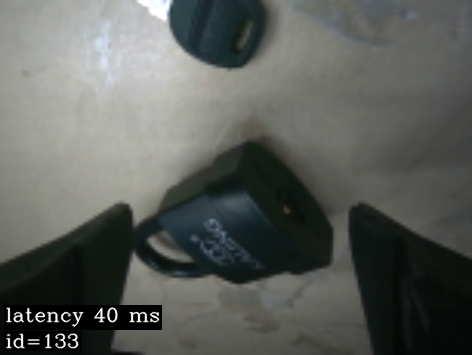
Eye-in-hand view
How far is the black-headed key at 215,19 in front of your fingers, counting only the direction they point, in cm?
3.2 centimetres
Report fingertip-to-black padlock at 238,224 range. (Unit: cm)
0.5 centimetres
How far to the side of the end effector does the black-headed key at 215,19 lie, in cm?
0.8 centimetres to the left
